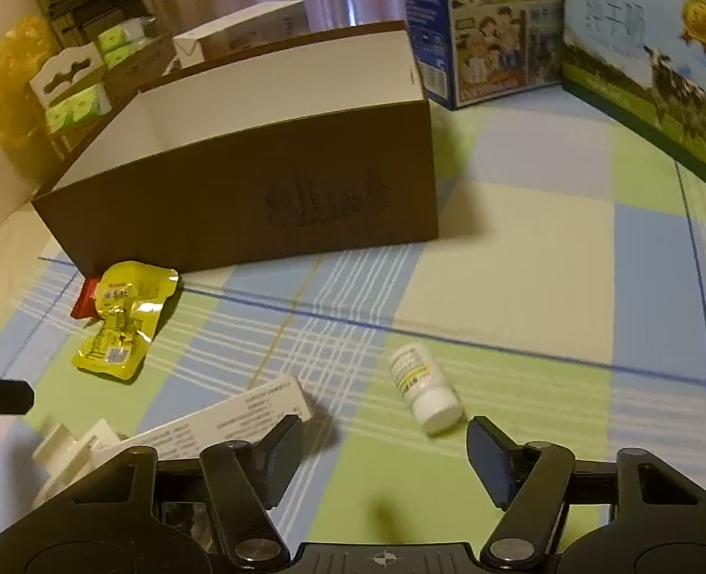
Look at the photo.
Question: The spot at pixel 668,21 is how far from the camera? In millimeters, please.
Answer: Maybe 280 millimeters.

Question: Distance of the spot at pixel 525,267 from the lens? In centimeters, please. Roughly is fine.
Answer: Roughly 30 centimeters from the viewpoint.

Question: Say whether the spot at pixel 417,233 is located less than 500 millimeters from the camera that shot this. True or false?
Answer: True.

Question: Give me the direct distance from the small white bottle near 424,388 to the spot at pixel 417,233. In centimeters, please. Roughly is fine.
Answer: That's roughly 14 centimeters.

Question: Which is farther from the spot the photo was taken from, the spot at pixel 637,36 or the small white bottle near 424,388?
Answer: The spot at pixel 637,36 lies farther out.

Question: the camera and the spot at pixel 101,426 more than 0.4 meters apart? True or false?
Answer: False.

